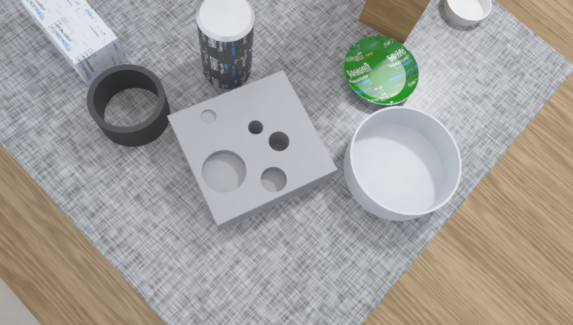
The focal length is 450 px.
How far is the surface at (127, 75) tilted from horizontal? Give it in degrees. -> Approximately 90 deg
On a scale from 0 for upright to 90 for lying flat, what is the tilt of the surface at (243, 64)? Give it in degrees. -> Approximately 0 deg
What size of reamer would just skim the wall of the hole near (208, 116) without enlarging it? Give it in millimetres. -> Approximately 19 millimeters
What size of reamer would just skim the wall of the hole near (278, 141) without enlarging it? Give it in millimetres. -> Approximately 26 millimeters
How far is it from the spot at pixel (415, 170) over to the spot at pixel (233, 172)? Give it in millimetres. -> Approximately 243 millimeters
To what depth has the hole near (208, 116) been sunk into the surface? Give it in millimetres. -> Approximately 4 millimeters
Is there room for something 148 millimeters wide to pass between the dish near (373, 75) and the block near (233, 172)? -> No
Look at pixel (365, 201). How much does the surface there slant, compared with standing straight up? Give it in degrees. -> Approximately 2 deg
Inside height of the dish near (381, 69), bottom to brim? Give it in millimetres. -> Approximately 13 millimeters
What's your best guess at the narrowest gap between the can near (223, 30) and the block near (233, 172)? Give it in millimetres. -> Approximately 19 millimeters
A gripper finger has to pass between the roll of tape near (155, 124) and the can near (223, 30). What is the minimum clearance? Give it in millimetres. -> Approximately 60 millimeters
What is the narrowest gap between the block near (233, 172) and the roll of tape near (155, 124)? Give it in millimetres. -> Approximately 7 millimeters
